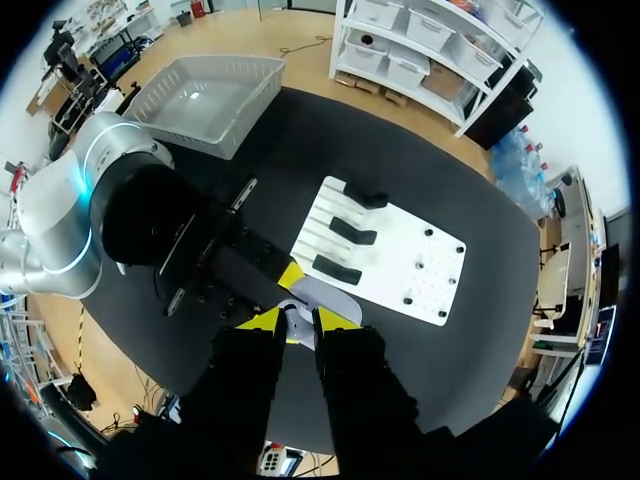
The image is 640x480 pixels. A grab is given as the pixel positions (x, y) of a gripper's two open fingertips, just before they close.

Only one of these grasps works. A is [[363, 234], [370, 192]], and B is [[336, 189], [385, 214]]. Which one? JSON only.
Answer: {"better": "B", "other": "blocked"}

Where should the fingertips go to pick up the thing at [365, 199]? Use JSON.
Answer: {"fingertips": [[358, 213], [364, 188]]}

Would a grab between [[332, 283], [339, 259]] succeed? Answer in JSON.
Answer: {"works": true}

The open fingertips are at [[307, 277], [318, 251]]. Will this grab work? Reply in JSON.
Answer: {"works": false, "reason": "blocked"}

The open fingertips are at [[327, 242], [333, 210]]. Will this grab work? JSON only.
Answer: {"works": true}

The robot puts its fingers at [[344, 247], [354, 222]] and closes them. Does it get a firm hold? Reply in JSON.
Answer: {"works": true}

